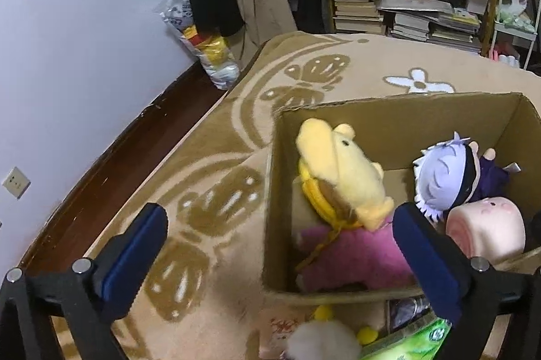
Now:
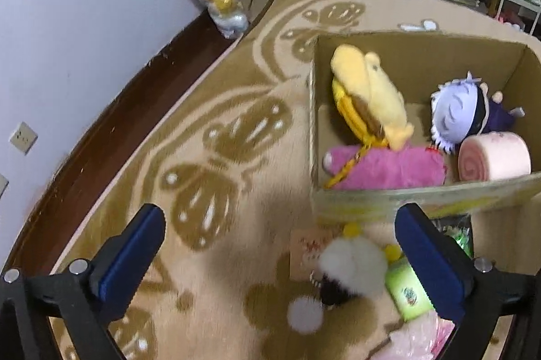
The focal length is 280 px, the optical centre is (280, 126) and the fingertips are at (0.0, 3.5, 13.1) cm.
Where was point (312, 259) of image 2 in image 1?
[282, 339]
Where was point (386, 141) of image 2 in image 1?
[360, 222]
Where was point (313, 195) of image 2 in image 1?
[266, 295]
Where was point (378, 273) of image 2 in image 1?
[348, 358]
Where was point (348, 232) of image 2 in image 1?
[319, 315]
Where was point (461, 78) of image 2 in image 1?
[447, 139]
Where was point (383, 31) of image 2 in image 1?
[356, 100]
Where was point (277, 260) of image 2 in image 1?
[247, 337]
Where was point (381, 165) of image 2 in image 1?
[351, 252]
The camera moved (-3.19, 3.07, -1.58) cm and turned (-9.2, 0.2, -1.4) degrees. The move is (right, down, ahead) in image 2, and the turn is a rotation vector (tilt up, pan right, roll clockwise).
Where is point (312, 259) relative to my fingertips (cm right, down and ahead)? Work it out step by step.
In image 1: (282, 339)
Lens distortion: too large to triangulate
Depth ≈ 23.5 cm
Right of the camera ≈ 2.9 cm
Down from the camera ≈ 12.2 cm
From the fingertips = (right, down, depth) - fingertips = (2.9, 12.2, 23.5) - (0.0, 3.5, 13.1) = (2.9, 8.7, 10.4) cm
If I closed now, would that point be between the fingertips? no
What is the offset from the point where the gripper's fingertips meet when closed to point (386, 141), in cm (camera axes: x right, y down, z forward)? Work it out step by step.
In image 1: (360, 222)
Lens distortion: too large to triangulate
Depth ≈ 23.6 cm
Right of the camera ≈ 9.4 cm
Down from the camera ≈ 1.3 cm
From the fingertips = (right, down, depth) - fingertips = (9.4, 1.3, 23.6) - (0.0, 3.5, 13.1) = (9.4, -2.2, 10.5) cm
If I closed now, would that point be between the fingertips? no
